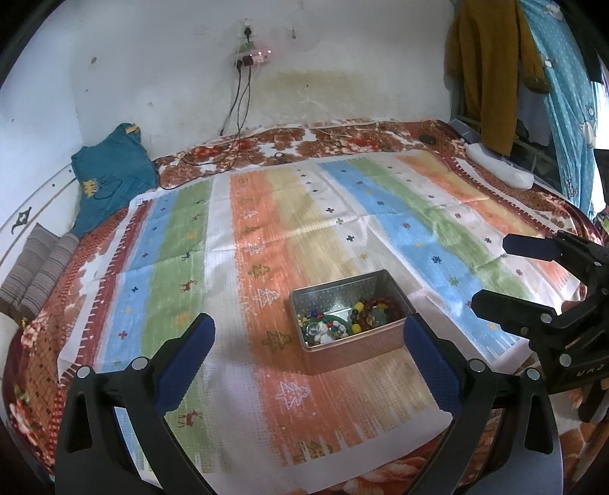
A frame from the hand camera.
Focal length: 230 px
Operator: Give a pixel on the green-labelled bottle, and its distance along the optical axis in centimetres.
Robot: I don't see the green-labelled bottle anywhere in the frame.
Operator: distance camera the open metal tin
Robot: About 31.7 cm.
Operator: Let me know the depth of the surface at (428, 237).
Robot: About 46.9 cm.
